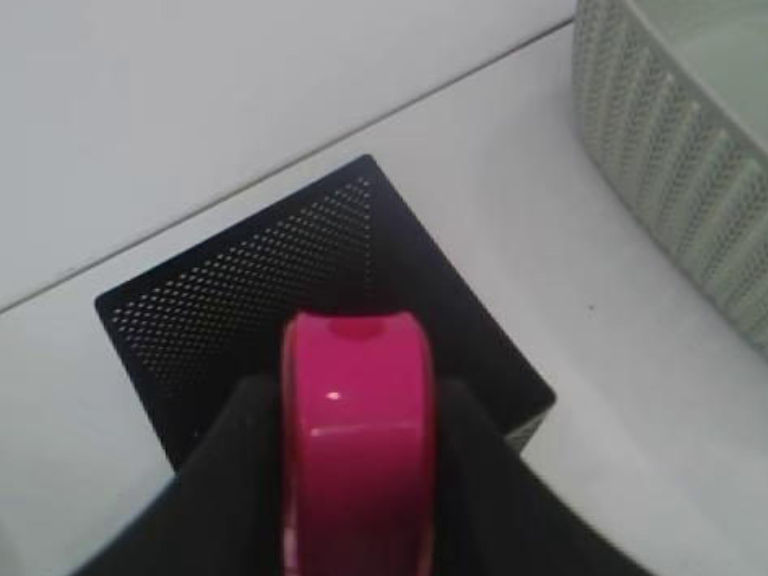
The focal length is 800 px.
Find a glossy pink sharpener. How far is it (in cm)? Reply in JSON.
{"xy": [359, 489], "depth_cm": 10.1}
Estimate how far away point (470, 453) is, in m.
0.09
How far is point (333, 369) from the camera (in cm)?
10.6
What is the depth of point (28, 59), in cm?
34.5
